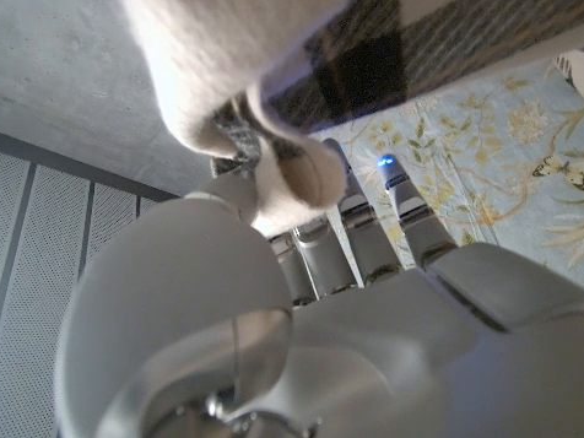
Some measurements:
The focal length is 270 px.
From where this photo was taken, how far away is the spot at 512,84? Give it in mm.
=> 575 millimetres
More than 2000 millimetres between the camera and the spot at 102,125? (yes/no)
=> No
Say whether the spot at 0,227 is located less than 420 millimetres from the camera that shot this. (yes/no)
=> No
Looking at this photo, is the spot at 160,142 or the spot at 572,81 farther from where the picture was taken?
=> The spot at 160,142
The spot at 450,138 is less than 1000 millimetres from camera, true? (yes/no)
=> Yes
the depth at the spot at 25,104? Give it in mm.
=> 1100 millimetres
